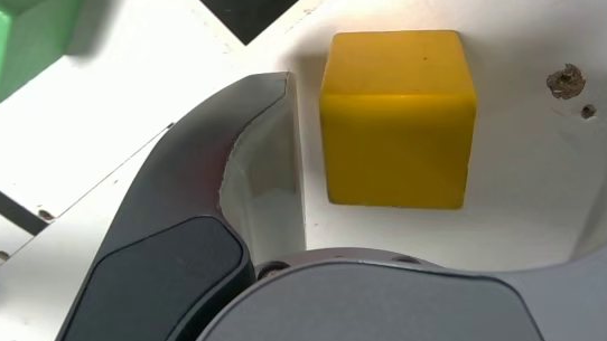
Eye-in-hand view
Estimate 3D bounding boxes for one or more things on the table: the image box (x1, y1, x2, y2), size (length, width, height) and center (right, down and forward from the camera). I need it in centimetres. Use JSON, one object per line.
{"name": "yellow cube", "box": [320, 31, 476, 209], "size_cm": [4.0, 3.8, 4.1], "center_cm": [2.9, -1.8, 13.6]}

